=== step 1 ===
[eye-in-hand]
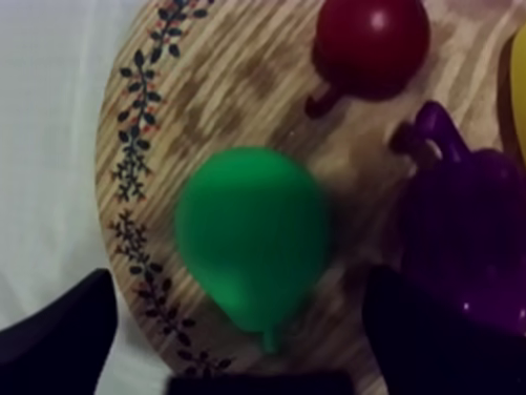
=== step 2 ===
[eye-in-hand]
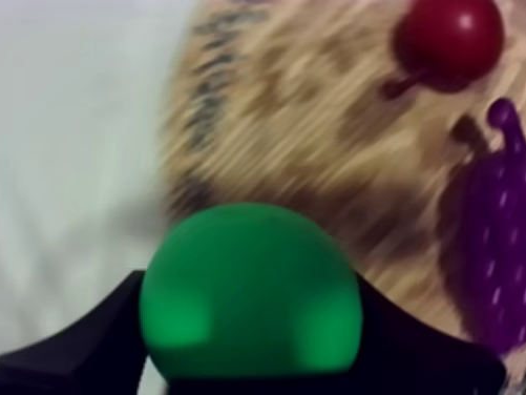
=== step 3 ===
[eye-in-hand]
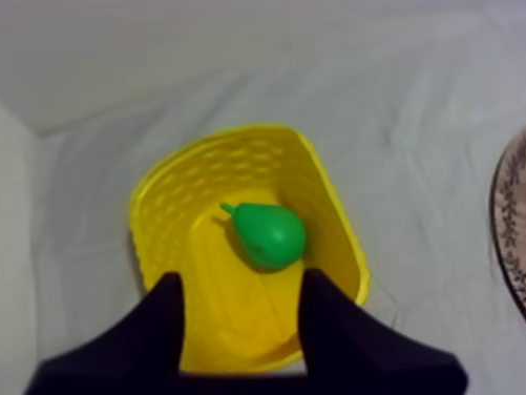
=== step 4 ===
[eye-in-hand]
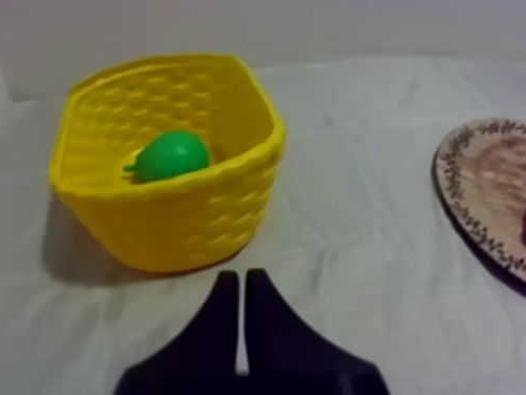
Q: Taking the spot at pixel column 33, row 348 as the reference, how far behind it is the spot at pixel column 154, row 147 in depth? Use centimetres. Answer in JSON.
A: {"value_cm": 11.9}
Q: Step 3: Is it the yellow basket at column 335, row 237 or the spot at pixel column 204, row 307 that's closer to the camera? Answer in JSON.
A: {"value": "yellow basket at column 335, row 237"}
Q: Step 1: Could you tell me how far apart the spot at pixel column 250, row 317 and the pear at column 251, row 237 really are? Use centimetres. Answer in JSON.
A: {"value_cm": 4.3}
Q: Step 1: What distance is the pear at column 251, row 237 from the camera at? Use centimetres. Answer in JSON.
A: {"value_cm": 15.4}
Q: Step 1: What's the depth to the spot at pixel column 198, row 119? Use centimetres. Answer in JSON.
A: {"value_cm": 20.8}
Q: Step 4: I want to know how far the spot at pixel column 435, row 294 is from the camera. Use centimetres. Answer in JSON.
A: {"value_cm": 32.7}
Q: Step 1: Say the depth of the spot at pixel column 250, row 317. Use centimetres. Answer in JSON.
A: {"value_cm": 17.4}
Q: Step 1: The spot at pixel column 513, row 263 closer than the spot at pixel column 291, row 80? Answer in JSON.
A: {"value": true}
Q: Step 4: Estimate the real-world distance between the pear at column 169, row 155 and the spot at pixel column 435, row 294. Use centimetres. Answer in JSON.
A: {"value_cm": 28.4}
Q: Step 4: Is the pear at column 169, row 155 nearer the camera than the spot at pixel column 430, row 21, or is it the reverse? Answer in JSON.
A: {"value": "pear at column 169, row 155"}
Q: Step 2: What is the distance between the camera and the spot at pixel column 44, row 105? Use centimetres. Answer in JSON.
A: {"value_cm": 24.7}
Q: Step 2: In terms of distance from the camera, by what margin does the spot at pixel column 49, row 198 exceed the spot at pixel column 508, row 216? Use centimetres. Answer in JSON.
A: {"value_cm": 9.8}
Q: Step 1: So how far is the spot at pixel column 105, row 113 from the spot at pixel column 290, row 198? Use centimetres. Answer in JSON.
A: {"value_cm": 12.3}
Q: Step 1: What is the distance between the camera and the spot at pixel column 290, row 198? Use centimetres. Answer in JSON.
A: {"value_cm": 15.4}
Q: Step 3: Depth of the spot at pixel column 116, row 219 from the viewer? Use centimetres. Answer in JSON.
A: {"value_cm": 53.2}
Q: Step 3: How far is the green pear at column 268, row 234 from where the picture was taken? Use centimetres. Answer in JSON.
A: {"value_cm": 43.0}
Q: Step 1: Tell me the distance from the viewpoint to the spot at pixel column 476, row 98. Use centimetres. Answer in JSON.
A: {"value_cm": 17.9}
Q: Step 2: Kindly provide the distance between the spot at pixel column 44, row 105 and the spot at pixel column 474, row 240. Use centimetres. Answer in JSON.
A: {"value_cm": 27.5}
